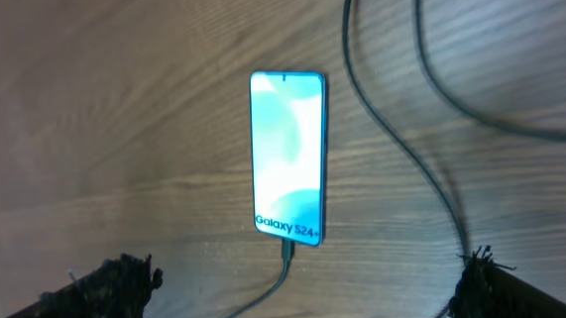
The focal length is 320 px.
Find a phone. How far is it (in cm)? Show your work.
Location: (288, 109)
Endpoints: (288, 71), (288, 239)
Apparent size = 239 - 71 = 168 px
Actual size ≈ 15.8 cm
Distance from the camera = focal length · actual size / apparent size = 320 · 15.8 / 168 = 30.1 cm
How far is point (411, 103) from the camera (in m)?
0.24
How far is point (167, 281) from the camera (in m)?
0.43
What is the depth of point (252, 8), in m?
0.29
